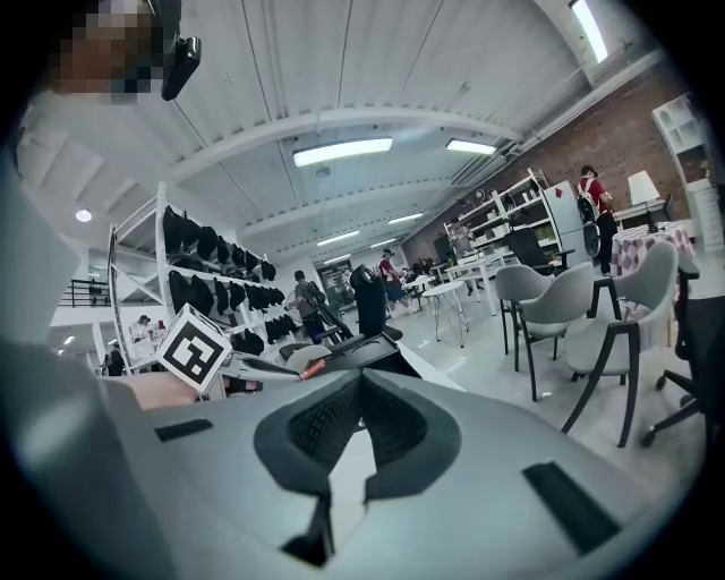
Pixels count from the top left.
How far from pixel x=407, y=368 is pixel x=366, y=230, in cm?

about 459 cm

Order pixel x=347, y=223 and pixel x=407, y=368 by distance to the camera: which is closest?

pixel x=407, y=368

How much is the distance from pixel x=486, y=276 to pixel x=415, y=198, in cm?

about 310 cm

quick q: pixel x=340, y=207 under 190 cm from the cam? Answer yes or no.

no

How far off is pixel x=415, y=198 from whoever took this picture, in cm?

about 411 cm

